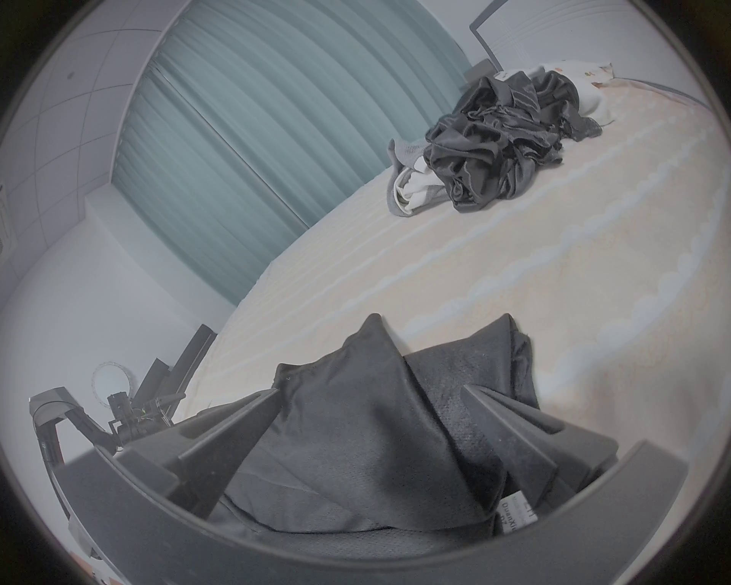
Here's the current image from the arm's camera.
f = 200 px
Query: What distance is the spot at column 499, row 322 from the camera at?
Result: The range from the camera to the spot at column 499, row 322 is 10.6 centimetres.
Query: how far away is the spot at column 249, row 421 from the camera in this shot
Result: The spot at column 249, row 421 appears at a camera distance of 6.3 centimetres.
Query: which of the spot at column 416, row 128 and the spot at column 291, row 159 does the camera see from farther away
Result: Of the pair the spot at column 416, row 128 and the spot at column 291, row 159, the one farther out is the spot at column 291, row 159.
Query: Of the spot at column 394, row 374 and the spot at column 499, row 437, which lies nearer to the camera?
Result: Comparing the spot at column 394, row 374 with the spot at column 499, row 437, the nearer to the camera is the spot at column 499, row 437.
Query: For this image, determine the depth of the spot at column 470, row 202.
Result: The spot at column 470, row 202 appears at a camera distance of 20.2 centimetres.
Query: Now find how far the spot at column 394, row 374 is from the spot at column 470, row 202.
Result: Measured point to point, the spot at column 470, row 202 and the spot at column 394, row 374 are 20.5 centimetres apart.
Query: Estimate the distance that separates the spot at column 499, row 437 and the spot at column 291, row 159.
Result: Measured in 3D, the distance from the spot at column 499, row 437 to the spot at column 291, row 159 is 168.9 centimetres.
